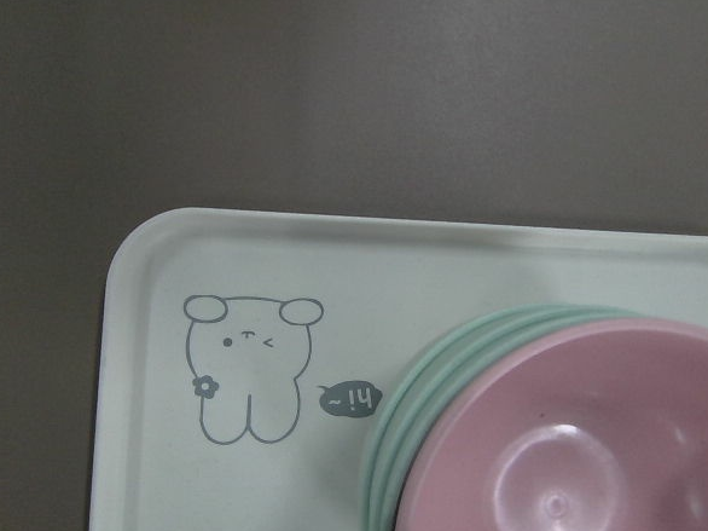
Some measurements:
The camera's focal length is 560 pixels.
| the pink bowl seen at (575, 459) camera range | 22.1 centimetres |
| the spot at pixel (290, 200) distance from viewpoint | 25.2 centimetres |
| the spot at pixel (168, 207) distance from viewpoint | 24.6 centimetres |
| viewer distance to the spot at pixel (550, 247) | 26.3 centimetres |
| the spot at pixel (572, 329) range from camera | 18.1 centimetres |
